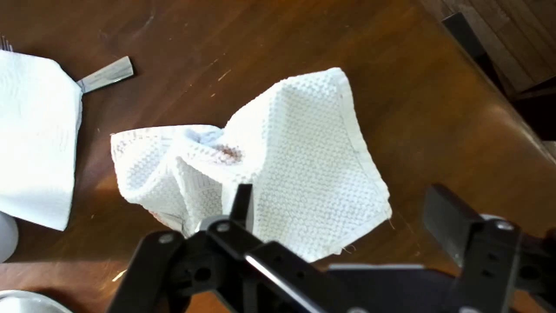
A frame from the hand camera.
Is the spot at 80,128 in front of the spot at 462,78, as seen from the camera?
No
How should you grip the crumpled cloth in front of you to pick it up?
Pinch a raised fold gently
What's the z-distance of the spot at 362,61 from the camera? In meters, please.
0.278
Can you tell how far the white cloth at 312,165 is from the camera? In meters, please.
0.269
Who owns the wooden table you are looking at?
I can't tell who owns the table from this photo.
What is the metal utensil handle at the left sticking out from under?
It is sticking out from under a folded white napkin.
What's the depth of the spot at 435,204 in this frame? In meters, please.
0.149
